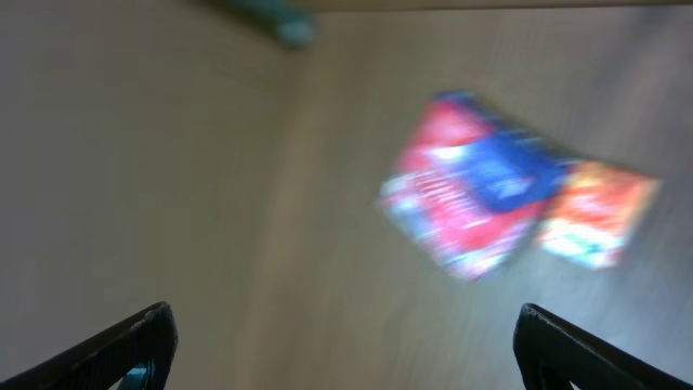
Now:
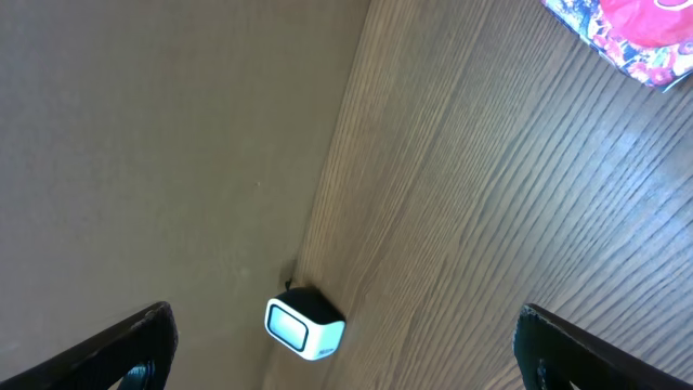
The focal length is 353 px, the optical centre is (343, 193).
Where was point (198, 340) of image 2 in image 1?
out of view
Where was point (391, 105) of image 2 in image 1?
[293, 276]
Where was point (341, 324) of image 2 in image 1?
out of view
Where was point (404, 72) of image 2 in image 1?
[301, 247]
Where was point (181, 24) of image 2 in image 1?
[77, 236]
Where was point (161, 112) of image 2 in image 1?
[48, 319]
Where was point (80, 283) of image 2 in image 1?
out of view
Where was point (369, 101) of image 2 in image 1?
[274, 271]
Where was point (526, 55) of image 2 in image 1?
[392, 239]
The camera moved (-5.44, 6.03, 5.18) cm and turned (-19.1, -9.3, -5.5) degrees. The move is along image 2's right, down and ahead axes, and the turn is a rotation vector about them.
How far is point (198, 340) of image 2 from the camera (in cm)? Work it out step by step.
Match in image 1: out of view, so can't triangulate
Depth ≈ 64.8 cm
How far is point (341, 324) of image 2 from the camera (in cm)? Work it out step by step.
Match in image 1: out of view, so can't triangulate
Depth ≈ 60.6 cm
